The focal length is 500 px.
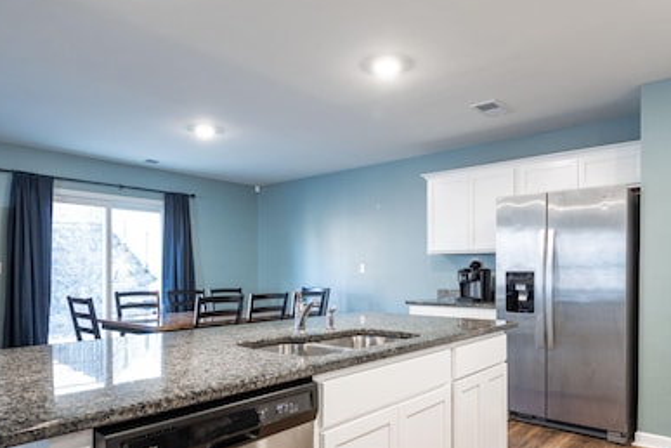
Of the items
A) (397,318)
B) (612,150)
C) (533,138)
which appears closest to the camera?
(397,318)

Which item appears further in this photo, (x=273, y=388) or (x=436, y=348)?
(x=436, y=348)

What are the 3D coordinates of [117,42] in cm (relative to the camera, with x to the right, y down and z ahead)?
(-118, -97, 281)

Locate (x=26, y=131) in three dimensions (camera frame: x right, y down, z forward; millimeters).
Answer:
(-2709, -801, 4495)

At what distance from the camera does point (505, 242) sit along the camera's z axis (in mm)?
3987

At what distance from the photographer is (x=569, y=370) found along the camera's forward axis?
353cm

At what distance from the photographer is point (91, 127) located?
14.4ft

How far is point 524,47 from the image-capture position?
2.88 m

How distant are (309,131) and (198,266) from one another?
9.35 ft

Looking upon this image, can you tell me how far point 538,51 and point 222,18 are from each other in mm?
1752

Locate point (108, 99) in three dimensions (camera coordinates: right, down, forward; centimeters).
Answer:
(-164, -89, 371)

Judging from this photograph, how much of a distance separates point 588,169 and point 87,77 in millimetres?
3677

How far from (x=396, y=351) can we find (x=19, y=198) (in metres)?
4.53

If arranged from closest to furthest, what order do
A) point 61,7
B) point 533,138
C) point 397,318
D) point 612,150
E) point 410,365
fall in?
point 410,365, point 61,7, point 397,318, point 612,150, point 533,138

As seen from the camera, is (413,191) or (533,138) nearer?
(533,138)

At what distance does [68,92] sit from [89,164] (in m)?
2.16

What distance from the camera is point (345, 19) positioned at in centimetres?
257

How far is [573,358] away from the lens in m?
3.52

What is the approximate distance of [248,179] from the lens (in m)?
6.82

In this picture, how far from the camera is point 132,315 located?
563 centimetres

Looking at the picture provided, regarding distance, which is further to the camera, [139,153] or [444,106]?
[139,153]

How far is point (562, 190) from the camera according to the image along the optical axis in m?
3.81

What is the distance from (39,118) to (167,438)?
387 centimetres
